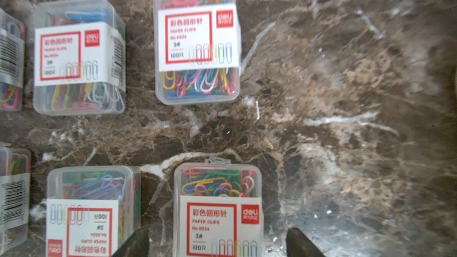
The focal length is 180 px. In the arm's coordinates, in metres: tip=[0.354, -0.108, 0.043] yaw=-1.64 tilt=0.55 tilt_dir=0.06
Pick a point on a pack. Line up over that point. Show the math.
Pack: at (218, 227)
Spot straight below the gripper: (218, 231)
Gap right in the picture: about 0.001 m
Gap up in the picture: about 0.001 m
Picture right, in the arm's axes = (cos(yaw), sin(yaw)) = (cos(-1.64), sin(-1.64)) = (-0.069, -0.998)
Picture up, in the arm's axes = (-sin(yaw), cos(yaw)) = (0.998, -0.069)
Move = gap right * picture right + gap up * picture up = 0.001 * (-0.069, -0.998) + 0.001 * (0.998, -0.069) = (0.001, -0.001) m
Target = tip + move = (0.354, -0.108) + (0.001, -0.001) = (0.355, -0.109) m
Distance to move = sqrt(0.001^2 + (-0.001)^2) = 0.001 m
Lined up before moving (within 0.02 m)? 0.001 < 0.02, so yes
